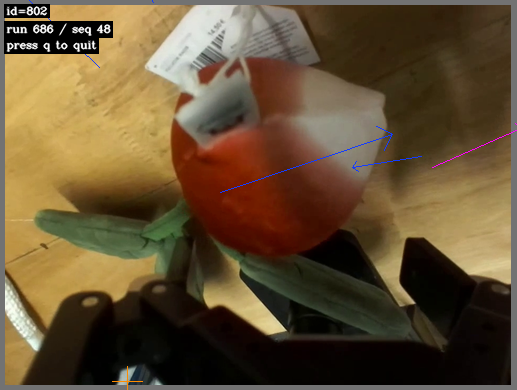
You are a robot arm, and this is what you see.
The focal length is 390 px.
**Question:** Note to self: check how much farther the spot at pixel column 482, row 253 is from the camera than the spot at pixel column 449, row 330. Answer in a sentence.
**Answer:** The spot at pixel column 482, row 253 is farther by 8.6 centimeters.

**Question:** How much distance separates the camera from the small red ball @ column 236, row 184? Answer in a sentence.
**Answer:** It's 11.7 centimeters away.

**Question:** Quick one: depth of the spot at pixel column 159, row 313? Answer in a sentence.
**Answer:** It's roughly 10.2 centimeters from the lens.

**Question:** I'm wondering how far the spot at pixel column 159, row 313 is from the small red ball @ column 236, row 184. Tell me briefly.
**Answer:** Close to 4.3 centimeters.

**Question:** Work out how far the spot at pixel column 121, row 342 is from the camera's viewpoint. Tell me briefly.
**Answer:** Approximately 10.8 centimeters.

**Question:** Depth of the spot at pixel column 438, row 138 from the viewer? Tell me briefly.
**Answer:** 18.2 centimeters, roughly.

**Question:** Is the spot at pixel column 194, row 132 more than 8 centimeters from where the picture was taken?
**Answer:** Yes

